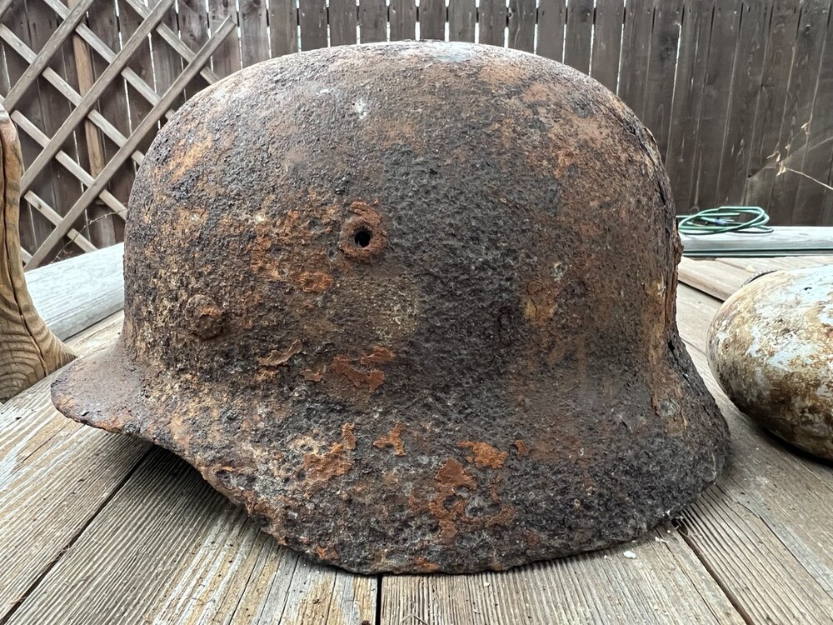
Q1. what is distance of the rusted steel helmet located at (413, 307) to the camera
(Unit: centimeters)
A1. It's 37.9 cm away.

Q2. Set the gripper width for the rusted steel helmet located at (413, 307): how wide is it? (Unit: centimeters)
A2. It measures about 22.0 cm.

